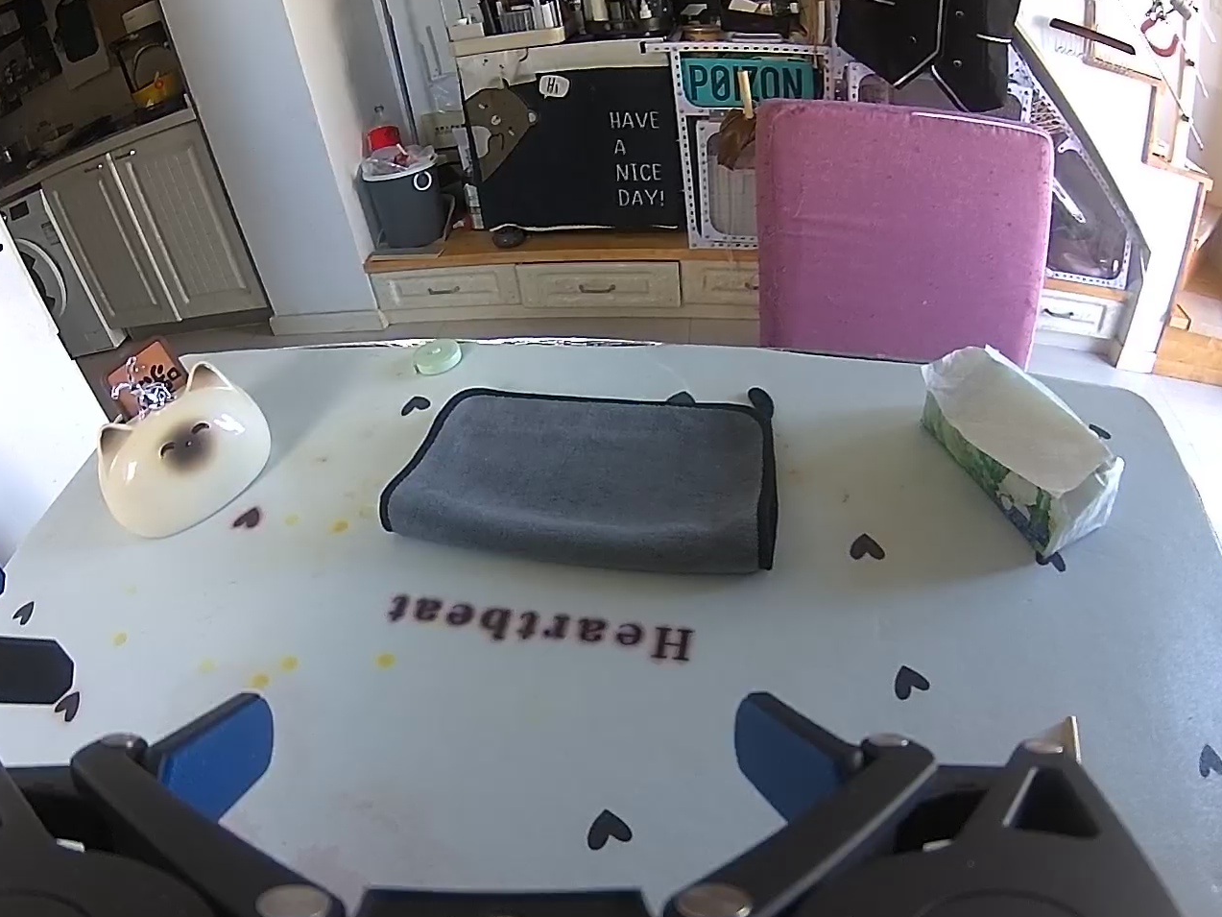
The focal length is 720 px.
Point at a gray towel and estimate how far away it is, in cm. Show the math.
Location: (582, 482)
Endpoints: (393, 480), (775, 482)
Apparent size = √((775 - 393)² + (482 - 480)²) = 382 px
Physical size ≈ 30.4 cm
Depth = focal length × physical size / apparent size = 720 × 30.4 / 382 = 57.3 cm
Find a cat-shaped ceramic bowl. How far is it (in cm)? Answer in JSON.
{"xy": [171, 469], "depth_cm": 59.4}
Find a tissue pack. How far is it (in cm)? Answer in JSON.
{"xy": [1024, 447], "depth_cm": 42.8}
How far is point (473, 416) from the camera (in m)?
0.653
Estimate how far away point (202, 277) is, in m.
2.405
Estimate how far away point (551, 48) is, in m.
1.612
